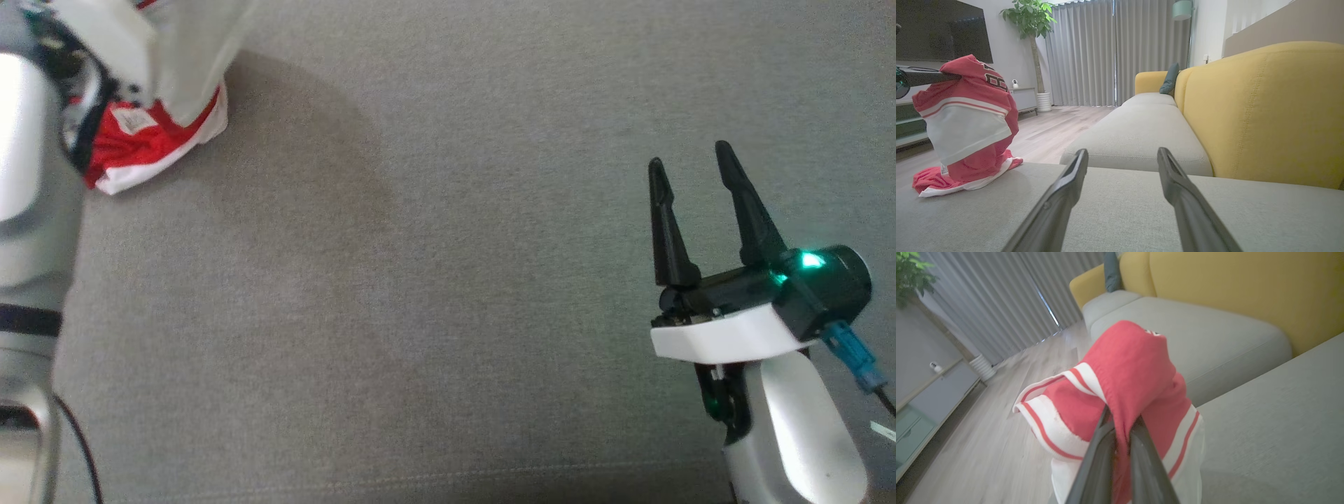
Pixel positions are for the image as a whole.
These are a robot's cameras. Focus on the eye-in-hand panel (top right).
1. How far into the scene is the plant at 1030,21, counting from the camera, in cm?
Roughly 286.8 cm
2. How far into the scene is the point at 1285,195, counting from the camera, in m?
Roughly 0.319 m
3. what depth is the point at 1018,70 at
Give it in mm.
Roughly 3046 mm
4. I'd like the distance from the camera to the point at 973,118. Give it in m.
Roughly 0.317 m
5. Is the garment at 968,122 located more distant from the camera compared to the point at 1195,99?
No
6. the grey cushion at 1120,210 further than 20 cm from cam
Yes
